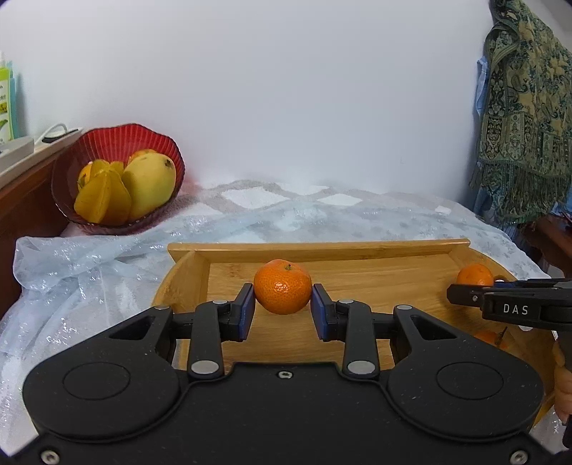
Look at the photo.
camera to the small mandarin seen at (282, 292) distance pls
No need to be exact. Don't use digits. one hundred thirty-seven millimetres
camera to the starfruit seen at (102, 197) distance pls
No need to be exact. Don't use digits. two hundred sixty-four millimetres
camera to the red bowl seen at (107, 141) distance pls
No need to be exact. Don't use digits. three hundred seventy-five millimetres
